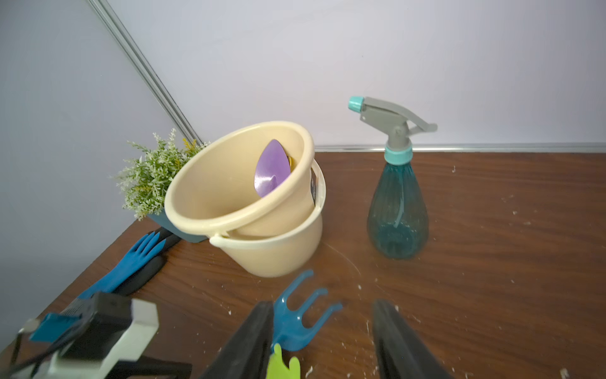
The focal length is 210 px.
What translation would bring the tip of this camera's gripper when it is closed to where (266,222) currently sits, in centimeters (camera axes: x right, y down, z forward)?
(-5.6, -1.5, 15.9)

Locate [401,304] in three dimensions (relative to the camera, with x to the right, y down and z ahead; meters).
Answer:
(0.126, 0.152, 0.306)

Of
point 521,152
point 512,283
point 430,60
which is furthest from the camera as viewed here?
point 521,152

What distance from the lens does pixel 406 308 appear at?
30.0cm

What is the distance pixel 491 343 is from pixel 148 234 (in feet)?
2.313

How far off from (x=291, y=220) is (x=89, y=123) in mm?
627

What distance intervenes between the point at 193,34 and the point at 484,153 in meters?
0.741

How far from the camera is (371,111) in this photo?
228 millimetres

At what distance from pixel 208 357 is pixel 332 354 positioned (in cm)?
19.1

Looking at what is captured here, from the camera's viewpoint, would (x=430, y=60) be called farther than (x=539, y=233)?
Yes

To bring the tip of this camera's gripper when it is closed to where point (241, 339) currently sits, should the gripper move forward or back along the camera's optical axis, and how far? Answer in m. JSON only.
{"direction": "back", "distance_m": 0.028}

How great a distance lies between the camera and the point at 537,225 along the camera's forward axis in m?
0.334

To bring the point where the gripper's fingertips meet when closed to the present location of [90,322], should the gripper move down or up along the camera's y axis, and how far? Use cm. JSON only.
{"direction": "down", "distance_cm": 3.1}

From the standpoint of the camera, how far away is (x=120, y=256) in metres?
0.544

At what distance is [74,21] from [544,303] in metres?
1.009

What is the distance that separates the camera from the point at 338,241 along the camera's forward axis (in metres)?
0.408

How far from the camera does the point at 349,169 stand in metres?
0.553

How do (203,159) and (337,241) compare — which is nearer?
(203,159)

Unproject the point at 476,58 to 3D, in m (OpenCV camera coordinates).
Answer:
(0.294, -0.223, 0.383)

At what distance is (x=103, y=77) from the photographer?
1.811ft

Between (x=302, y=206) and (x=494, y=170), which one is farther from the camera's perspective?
(x=494, y=170)

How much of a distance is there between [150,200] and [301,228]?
0.299 m

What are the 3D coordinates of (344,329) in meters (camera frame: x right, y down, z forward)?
(0.044, 0.183, 0.301)

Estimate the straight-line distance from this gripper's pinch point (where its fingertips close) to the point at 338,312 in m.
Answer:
0.256

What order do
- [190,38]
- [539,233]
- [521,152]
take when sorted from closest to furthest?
[539,233] < [521,152] < [190,38]

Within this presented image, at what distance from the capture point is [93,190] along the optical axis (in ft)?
1.814

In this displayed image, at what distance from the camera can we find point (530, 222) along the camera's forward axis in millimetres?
341
